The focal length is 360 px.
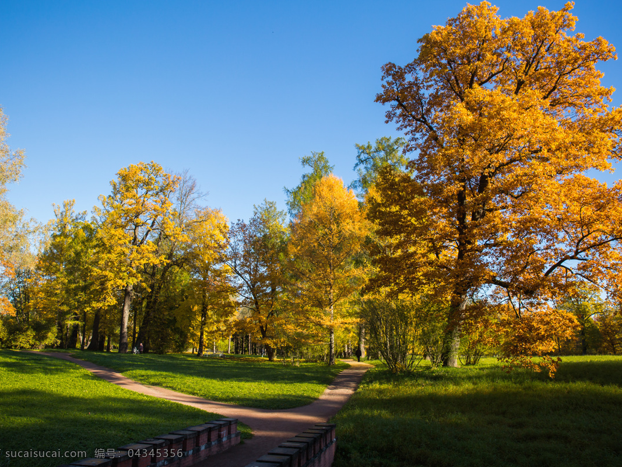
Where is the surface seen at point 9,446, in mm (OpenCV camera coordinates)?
(-3946, 2789, 4546)

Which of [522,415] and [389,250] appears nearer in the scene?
[522,415]

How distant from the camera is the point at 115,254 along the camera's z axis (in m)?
23.5

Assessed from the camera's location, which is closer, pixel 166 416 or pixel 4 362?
pixel 166 416

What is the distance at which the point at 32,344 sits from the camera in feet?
79.4

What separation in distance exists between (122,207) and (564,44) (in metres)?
25.6

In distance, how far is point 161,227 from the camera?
87.0 ft

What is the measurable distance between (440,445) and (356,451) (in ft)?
4.10

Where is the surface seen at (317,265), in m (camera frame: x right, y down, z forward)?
(0.33, 1.80, 19.74)

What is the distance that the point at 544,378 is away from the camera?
9.42m

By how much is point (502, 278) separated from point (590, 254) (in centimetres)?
213

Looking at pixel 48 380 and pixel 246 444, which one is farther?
pixel 48 380

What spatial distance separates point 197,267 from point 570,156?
76.1 feet

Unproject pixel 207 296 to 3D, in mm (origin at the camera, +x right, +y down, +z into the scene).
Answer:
(-7850, 4738, 26632)

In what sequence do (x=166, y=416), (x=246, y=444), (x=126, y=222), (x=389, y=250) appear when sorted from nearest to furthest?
(x=246, y=444)
(x=166, y=416)
(x=389, y=250)
(x=126, y=222)

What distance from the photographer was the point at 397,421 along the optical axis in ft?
20.8

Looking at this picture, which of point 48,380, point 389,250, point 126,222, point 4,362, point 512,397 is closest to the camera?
point 512,397

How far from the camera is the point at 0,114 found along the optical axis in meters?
12.8

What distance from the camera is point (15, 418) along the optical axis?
5773mm

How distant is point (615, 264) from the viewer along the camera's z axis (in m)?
8.72

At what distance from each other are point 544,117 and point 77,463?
1229 cm

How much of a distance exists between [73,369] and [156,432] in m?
9.70

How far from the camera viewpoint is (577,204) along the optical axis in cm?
887
